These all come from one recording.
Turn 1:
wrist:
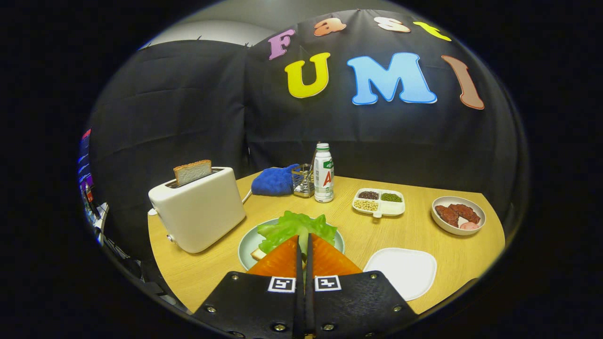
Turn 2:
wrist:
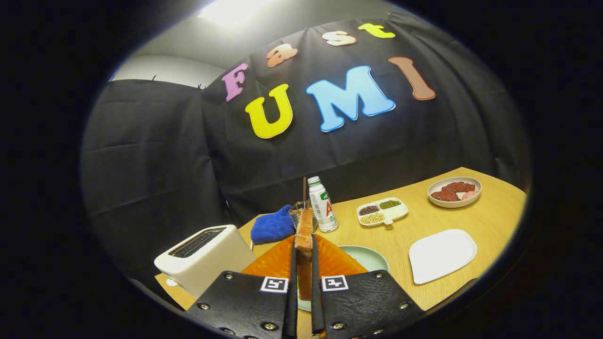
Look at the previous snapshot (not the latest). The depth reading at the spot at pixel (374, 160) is 23.0 inches.
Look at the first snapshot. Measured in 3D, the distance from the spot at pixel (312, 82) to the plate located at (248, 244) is 31.9 inches.
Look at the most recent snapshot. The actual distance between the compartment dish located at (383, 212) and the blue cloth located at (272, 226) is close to 14.7 inches.
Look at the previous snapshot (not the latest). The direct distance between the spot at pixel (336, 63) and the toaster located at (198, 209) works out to 32.5 inches.
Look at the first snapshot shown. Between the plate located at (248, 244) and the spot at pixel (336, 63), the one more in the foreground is the plate located at (248, 244).
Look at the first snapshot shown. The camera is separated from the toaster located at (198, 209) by 9.8 inches.
